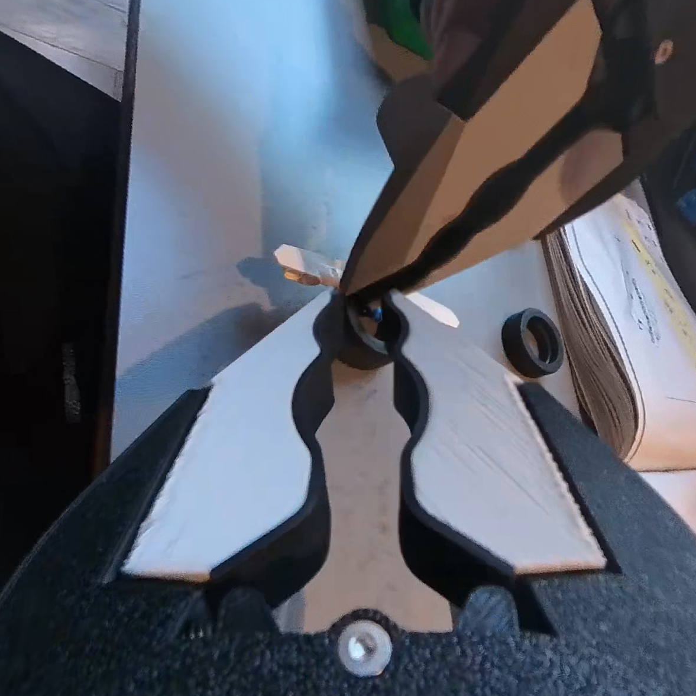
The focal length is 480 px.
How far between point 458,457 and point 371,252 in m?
0.087

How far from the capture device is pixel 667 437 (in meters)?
0.300

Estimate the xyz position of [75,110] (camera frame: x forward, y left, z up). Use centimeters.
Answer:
(31.2, 17.4, 15.3)

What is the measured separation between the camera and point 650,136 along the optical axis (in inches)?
6.13

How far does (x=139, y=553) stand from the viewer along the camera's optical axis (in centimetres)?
6.7

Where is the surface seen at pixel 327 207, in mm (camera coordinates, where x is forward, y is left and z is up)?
(242, 10, 72)

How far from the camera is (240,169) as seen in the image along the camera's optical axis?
0.717ft

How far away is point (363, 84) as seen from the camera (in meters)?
0.287

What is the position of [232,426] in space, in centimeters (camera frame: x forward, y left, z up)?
(8.8, 2.1, -1.4)

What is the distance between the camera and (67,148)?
0.985 ft

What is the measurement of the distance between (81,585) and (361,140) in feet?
0.853

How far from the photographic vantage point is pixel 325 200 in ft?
0.792

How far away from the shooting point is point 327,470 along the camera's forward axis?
197 millimetres

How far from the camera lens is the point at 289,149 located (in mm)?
239
